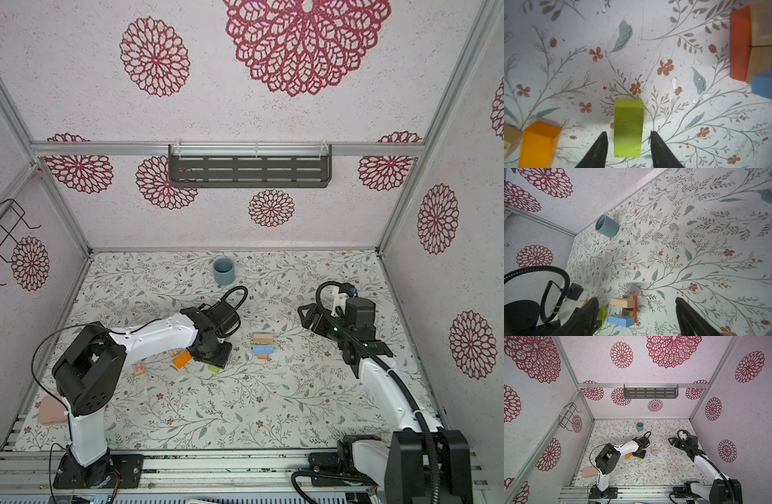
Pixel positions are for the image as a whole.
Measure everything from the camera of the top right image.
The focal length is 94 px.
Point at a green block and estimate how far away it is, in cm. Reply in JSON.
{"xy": [628, 116], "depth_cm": 9.0}
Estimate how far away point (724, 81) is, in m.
0.102
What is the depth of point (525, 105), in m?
0.100
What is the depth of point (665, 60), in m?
0.093
